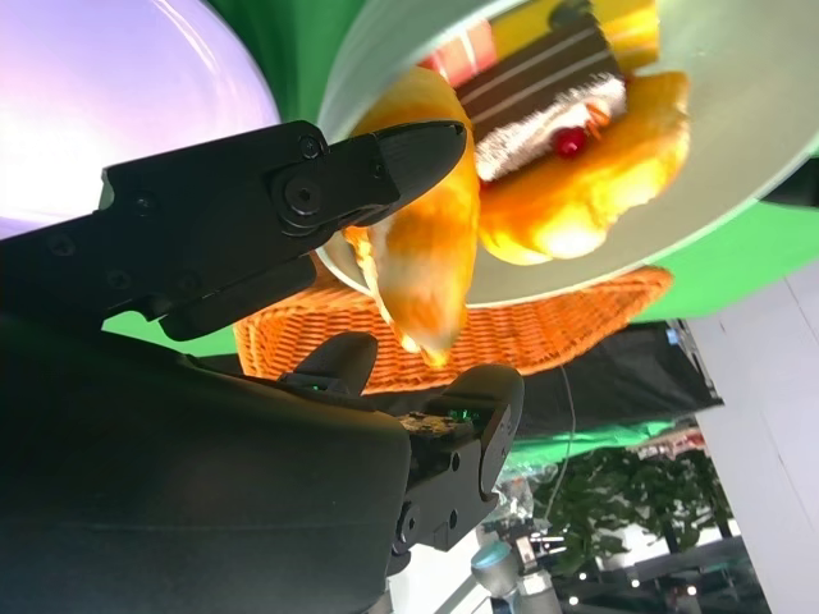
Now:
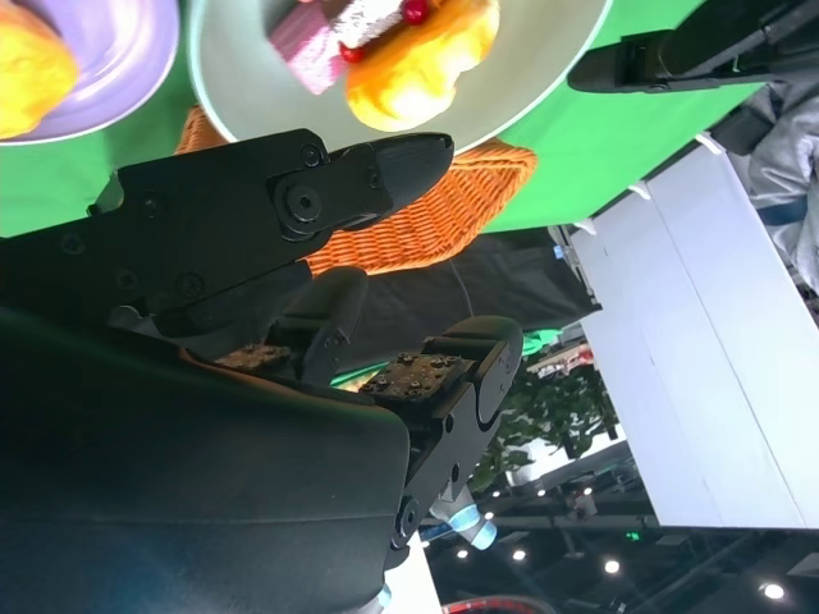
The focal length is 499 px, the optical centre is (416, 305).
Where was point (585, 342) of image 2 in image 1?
[695, 425]
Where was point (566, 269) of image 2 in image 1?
[681, 356]
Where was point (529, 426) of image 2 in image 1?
[624, 509]
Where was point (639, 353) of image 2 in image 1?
[762, 446]
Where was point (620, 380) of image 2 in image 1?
[736, 476]
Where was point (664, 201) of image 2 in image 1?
[797, 276]
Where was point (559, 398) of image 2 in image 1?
[661, 481]
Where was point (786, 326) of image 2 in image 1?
out of view
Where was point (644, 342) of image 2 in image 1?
[769, 433]
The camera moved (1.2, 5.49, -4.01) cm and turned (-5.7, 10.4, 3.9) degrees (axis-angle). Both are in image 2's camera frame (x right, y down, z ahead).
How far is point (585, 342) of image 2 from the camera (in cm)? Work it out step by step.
Match in image 1: (695, 425)
Lens distortion: small
Corrected for the turn = (695, 425) rotated by (5.7, -10.4, -3.9) degrees = (588, 352)
Parallax in y = 352 - 342 = 10 px
Pixels from centre = 352 - 305 = 47 px
Depth = (focal length * move down - pixels from centre * move ahead) / parallax = (499 * 5.49 - 47 * (-4.01)) / 10 = (2739.51 - (-188.47)) / 10 = 2927.98 / 10 = 292.8 cm
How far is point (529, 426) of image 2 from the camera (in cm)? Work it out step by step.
Match in image 1: (624, 509)
Lens distortion: small
Corrected for the turn = (624, 509) rotated by (5.7, -10.4, -3.9) degrees = (530, 433)
Parallax in y = 433 - 426 = 7 px, too small to triangulate
Estimated depth ≈ 402.1 cm
